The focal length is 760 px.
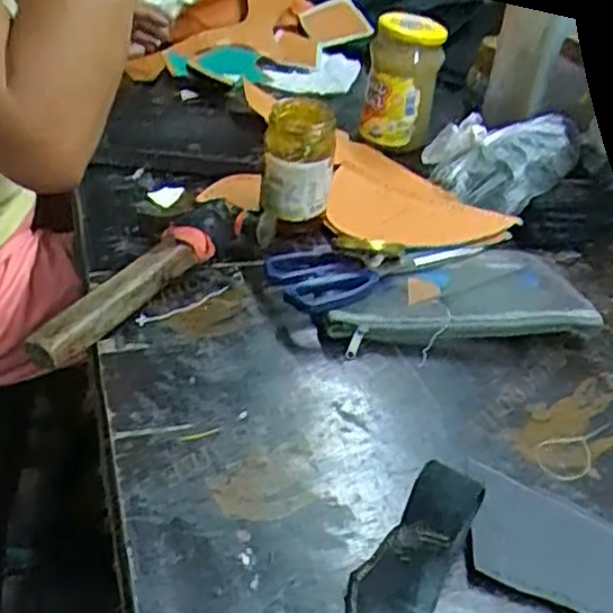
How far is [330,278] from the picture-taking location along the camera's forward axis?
0.573 m

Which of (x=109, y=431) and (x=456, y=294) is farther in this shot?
(x=456, y=294)

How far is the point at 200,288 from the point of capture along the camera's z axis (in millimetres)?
578

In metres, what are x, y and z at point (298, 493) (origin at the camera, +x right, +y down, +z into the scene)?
(-0.005, 0.107, 0.436)

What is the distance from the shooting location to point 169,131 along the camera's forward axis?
2.463ft

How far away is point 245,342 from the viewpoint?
1.763 feet

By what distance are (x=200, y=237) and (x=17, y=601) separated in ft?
2.699

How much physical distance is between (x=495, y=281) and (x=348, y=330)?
0.436 ft

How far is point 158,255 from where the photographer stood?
0.554 meters

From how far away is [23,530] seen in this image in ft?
3.877

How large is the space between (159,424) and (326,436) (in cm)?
10.3

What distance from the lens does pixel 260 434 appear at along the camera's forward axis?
1.533 feet

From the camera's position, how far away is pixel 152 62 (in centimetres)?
85.8

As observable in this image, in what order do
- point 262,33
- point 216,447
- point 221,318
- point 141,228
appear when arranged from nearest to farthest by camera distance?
point 216,447 → point 221,318 → point 141,228 → point 262,33

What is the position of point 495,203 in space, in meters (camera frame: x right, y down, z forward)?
(0.165, -0.090, 0.666)

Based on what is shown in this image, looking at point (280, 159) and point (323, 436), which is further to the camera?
point (280, 159)

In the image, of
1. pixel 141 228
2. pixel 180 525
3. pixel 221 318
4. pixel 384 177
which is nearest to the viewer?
pixel 180 525

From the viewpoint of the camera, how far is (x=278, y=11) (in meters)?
0.959

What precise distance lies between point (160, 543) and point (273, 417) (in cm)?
11.4

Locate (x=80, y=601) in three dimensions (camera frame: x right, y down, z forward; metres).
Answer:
(-0.331, 0.431, 1.108)

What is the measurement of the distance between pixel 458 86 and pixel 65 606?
0.906 m

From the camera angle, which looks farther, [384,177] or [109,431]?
[384,177]

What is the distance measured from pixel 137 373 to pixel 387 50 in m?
0.402
